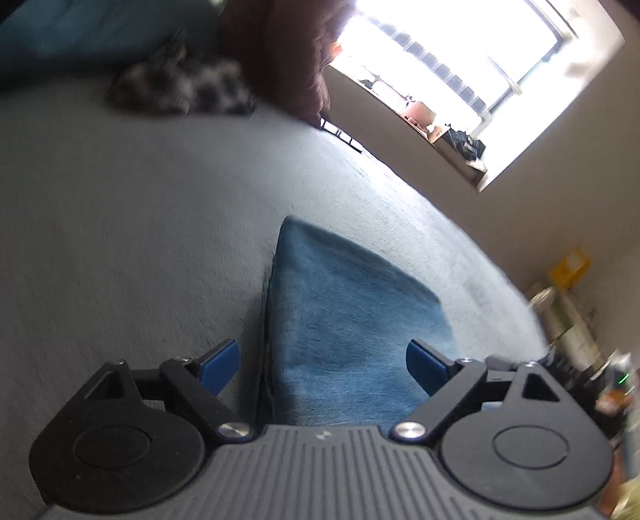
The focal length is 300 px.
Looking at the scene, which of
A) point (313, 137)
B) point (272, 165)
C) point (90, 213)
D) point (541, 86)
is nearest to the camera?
point (90, 213)

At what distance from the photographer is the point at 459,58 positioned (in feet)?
4.780

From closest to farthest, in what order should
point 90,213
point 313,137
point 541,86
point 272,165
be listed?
point 90,213 < point 272,165 < point 313,137 < point 541,86

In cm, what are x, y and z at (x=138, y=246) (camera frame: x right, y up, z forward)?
(-13.2, 1.8, 18.2)

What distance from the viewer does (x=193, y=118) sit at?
337mm

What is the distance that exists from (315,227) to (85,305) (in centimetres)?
17.8

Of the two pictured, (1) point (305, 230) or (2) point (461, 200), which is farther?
(2) point (461, 200)

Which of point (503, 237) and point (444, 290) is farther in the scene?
point (503, 237)

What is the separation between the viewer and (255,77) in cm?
56.1

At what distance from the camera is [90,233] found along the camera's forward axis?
0.521ft

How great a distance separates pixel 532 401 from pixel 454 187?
5.110 ft

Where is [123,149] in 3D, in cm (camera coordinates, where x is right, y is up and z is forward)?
(-19.5, 11.8, 22.2)

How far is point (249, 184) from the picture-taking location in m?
0.319

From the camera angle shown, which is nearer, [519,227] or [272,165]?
[272,165]

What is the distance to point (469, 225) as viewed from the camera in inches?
59.19

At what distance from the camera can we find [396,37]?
4.785ft

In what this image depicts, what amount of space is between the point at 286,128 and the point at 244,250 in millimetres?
369

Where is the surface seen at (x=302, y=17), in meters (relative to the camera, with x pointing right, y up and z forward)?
(-0.045, 0.514, 0.438)

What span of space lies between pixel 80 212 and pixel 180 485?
210 millimetres

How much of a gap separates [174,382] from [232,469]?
0.040 meters

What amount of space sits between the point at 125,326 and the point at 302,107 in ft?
2.043

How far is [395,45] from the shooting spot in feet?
4.902

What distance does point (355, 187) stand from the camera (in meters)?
0.525
